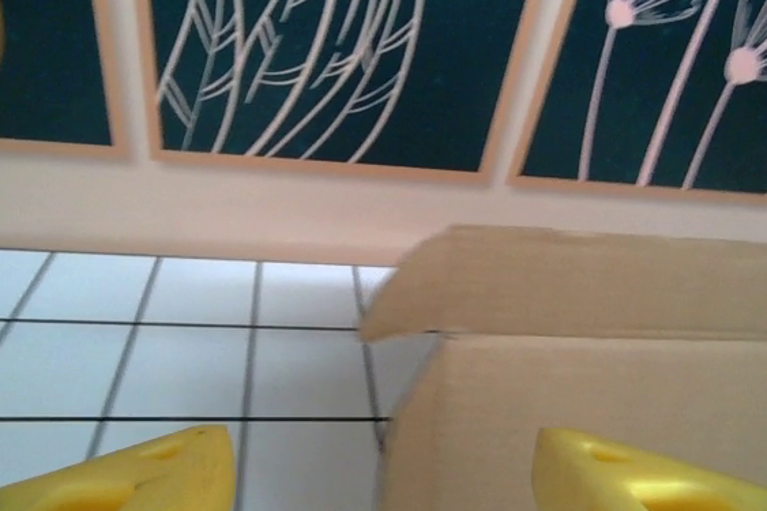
How far apart are the jaw tips and the cardboard at pixel 669,348 (inches)? about 7.4 inches
